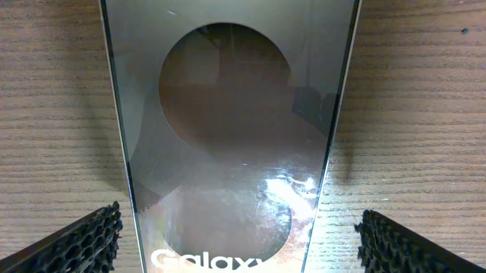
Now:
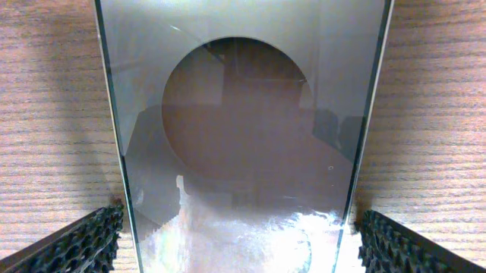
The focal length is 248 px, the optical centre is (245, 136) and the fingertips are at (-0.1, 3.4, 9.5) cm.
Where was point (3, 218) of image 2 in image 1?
[9, 188]
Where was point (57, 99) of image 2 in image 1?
[60, 77]
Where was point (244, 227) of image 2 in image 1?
[232, 195]
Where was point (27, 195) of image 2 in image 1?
[32, 167]
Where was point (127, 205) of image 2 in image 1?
[127, 178]
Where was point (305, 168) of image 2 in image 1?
[286, 143]
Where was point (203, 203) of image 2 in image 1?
[196, 175]
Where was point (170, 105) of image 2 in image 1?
[167, 85]
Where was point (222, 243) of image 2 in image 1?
[212, 211]
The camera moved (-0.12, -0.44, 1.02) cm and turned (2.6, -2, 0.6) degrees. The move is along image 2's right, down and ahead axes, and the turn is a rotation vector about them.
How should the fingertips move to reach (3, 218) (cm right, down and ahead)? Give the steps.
In image 1: (9, 188)
Lens distortion: small
Without the rotation = (9, 188) rotated by (-2.6, 2, -0.6) degrees = (23, 200)
Disparity in x = 23 - 3 = 20 px
Pixels from centre = 23 - 245 = -222 px
Depth = (focal length * move right - pixels from centre * move ahead) / disparity = (248 * (-0.12) - (-222) * 1.02) / 20 = (-29.76 - (-226.44)) / 20 = 196.68 / 20 = 9.8 cm
Right of the camera = (x - centre x) * depth / focal length = (3 - 245) * 9.8 / 248 = -9.6 cm
Down from the camera = (y - centre y) * depth / focal length = (218 - 136) * 9.8 / 248 = 3.2 cm
Offset = (right, down, depth) - fingertips = (-9.6, 3.2, 9.8) - (-0.1, 3.4, 9.5) = (-9.5, -0.2, 0.3) cm
Between the fingers? no
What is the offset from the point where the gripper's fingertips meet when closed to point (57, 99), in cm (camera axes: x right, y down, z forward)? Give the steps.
In image 1: (60, 77)
Lens distortion: small
Without the rotation = (60, 77) rotated by (-2.6, 2, -0.6) degrees = (74, 92)
Disparity in x = 74 - 57 = 17 px
Pixels from centre = 74 - 245 = -171 px
Depth = (focal length * move right - pixels from centre * move ahead) / disparity = (248 * (-0.12) - (-171) * 1.02) / 17 = (-29.76 - (-174.42)) / 17 = 144.66 / 17 = 8.5 cm
Right of the camera = (x - centre x) * depth / focal length = (57 - 245) * 8.5 / 248 = -6.4 cm
Down from the camera = (y - centre y) * depth / focal length = (99 - 136) * 8.5 / 248 = -1.3 cm
Offset = (right, down, depth) - fingertips = (-6.4, -1.3, 8.5) - (-0.1, 3.4, 9.5) = (-6.3, -4.7, -1.0) cm
Between the fingers? no
